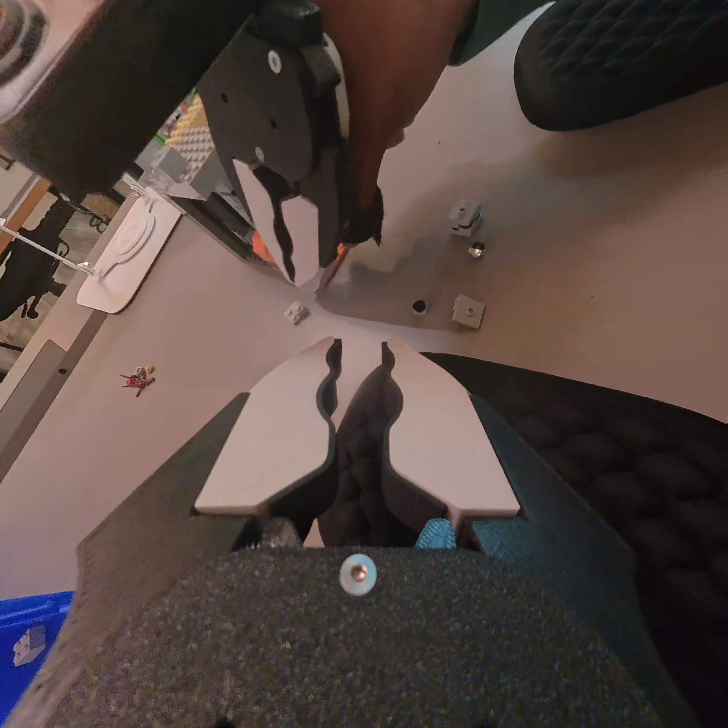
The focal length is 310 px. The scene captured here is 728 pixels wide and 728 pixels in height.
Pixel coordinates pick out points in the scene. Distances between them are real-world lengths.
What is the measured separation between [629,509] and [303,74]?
191mm

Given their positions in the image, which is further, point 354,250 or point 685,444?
point 354,250

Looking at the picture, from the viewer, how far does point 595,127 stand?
0.632 feet

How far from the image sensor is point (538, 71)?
206mm

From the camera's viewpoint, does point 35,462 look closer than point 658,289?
No

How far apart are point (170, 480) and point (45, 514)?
37.7 cm

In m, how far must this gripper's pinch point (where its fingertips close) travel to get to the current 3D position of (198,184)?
0.157

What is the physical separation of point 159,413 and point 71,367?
8.63 inches

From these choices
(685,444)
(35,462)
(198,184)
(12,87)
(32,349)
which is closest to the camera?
(12,87)

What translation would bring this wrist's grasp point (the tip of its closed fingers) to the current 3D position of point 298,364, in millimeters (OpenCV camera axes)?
(-21, 10, -37)

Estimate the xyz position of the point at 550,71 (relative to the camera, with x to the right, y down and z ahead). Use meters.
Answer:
(0.122, -0.191, 0.200)

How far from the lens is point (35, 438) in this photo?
0.364 m

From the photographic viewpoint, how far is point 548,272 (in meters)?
0.174

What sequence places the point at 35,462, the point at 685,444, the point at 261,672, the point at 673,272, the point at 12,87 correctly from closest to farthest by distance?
1. the point at 261,672
2. the point at 12,87
3. the point at 685,444
4. the point at 673,272
5. the point at 35,462

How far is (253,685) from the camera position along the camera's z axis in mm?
38

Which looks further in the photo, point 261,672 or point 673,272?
point 673,272

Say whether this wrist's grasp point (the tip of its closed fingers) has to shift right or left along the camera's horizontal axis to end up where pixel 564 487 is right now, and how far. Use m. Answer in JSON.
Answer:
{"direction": "right", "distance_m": 0.046}

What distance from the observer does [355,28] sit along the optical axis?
0.119m

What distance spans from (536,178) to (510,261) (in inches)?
2.52

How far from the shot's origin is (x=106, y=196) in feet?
4.989

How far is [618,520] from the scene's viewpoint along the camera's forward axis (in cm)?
11.1

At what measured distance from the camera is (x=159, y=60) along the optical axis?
8.0cm

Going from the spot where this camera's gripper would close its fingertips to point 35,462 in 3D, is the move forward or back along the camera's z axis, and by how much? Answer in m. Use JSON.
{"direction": "forward", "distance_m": 0.200}

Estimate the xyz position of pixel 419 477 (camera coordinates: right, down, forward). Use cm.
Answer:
(1.3, 2.6, 6.9)

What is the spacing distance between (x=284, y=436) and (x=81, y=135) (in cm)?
9.1

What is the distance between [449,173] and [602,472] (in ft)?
0.726

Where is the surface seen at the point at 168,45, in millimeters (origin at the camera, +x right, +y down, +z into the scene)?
(-51, -83, 80)
